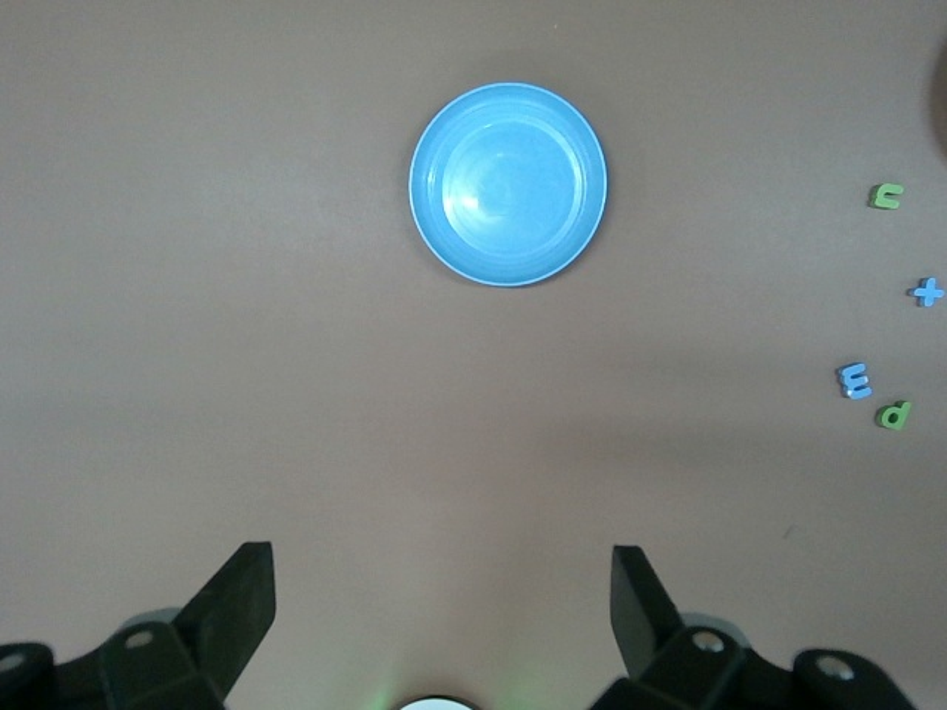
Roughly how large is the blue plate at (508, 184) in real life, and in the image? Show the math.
Physical span ≈ 19.9 cm
Opposite edges: (507, 83), (507, 286)
Span in the image = 286 - 83 = 203 px
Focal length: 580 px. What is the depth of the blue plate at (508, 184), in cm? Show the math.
Distance from the camera = focal length * physical span / span in the image = 580 * 19.9 / 203 = 56.9 cm
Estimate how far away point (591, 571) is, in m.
0.66
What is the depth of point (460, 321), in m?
0.63
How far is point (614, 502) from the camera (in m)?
0.65
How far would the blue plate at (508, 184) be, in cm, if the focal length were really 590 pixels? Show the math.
Distance from the camera = focal length * physical span / span in the image = 590 * 19.9 / 203 = 57.8 cm
